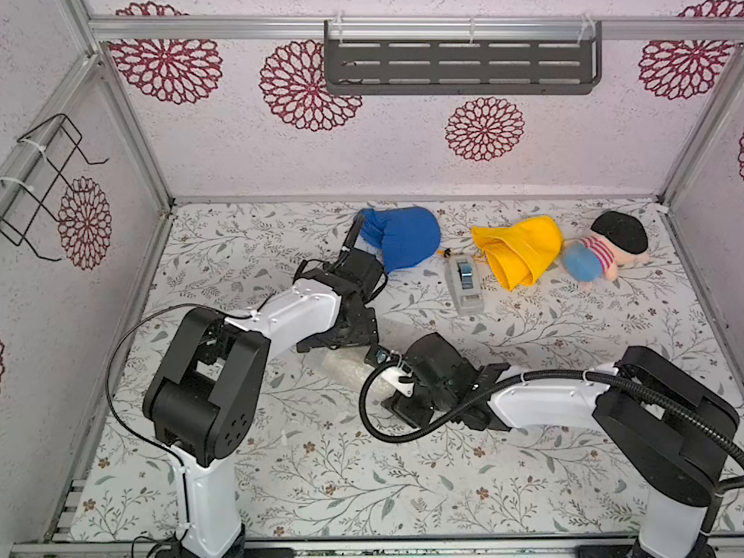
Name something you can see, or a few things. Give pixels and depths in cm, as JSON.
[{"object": "grey tape dispenser", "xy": [465, 269], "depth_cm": 105.0}, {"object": "yellow cloth raincoat", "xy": [518, 251], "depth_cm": 104.5}]
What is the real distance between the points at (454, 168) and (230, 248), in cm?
53.4
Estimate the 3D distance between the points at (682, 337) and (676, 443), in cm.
60.6
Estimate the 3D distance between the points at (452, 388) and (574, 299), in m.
0.460
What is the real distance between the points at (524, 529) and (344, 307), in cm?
44.0
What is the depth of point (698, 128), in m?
1.119
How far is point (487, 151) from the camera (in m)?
1.196
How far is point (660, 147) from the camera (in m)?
1.171
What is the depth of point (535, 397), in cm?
60.3
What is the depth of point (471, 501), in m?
0.826
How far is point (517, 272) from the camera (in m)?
1.049
